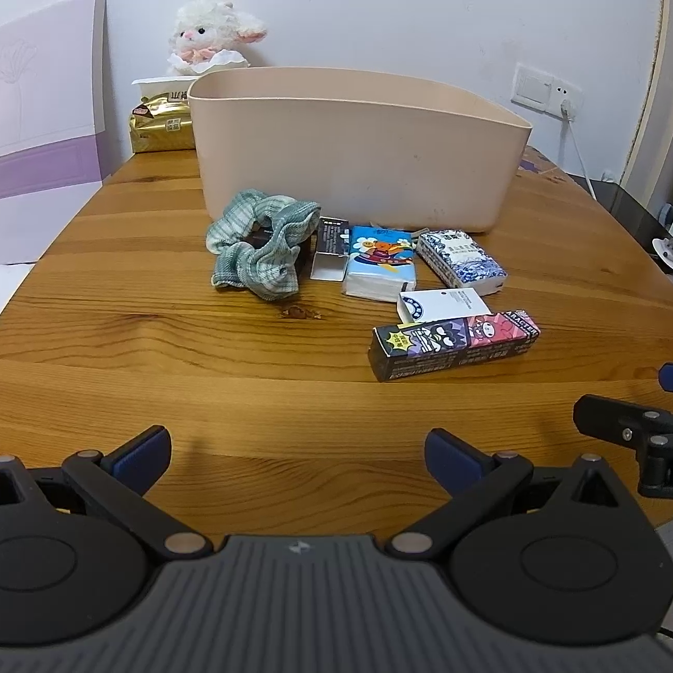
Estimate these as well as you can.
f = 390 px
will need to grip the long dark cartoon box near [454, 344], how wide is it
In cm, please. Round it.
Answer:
Around 3 centimeters
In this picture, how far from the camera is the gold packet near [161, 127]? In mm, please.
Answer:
Around 450 millimeters
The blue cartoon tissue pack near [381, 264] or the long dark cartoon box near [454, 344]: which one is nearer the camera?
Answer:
The long dark cartoon box
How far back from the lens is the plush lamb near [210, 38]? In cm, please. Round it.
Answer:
Around 45 centimeters
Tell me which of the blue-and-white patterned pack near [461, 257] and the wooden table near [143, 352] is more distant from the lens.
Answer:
The blue-and-white patterned pack
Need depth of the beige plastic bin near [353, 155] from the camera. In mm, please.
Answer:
Around 259 millimeters
